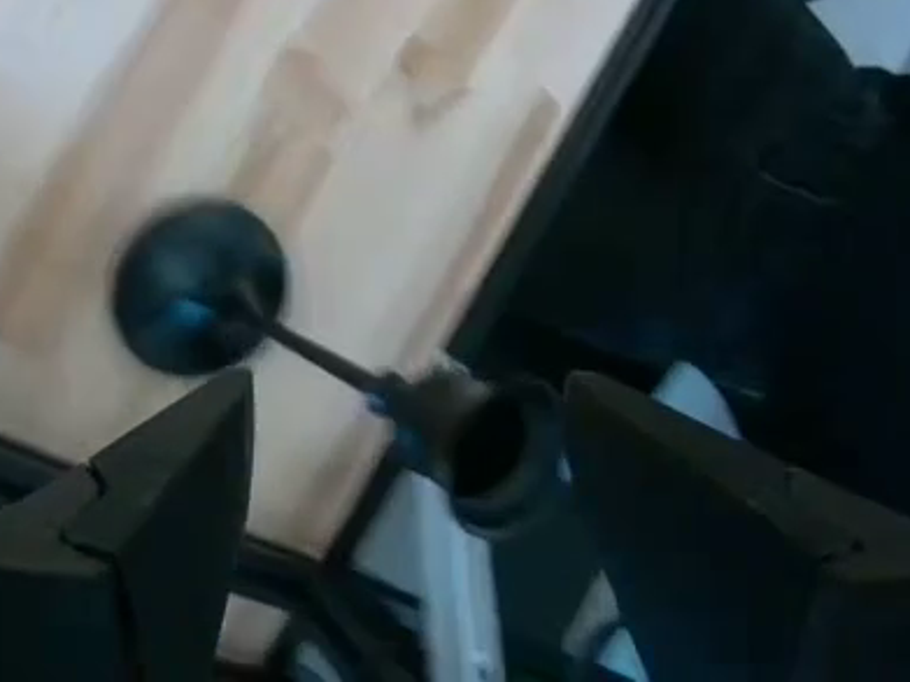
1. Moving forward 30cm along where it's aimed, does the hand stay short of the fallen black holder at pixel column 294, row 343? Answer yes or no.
no
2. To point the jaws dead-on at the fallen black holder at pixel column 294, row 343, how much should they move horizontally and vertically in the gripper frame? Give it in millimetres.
left 31mm / down 74mm
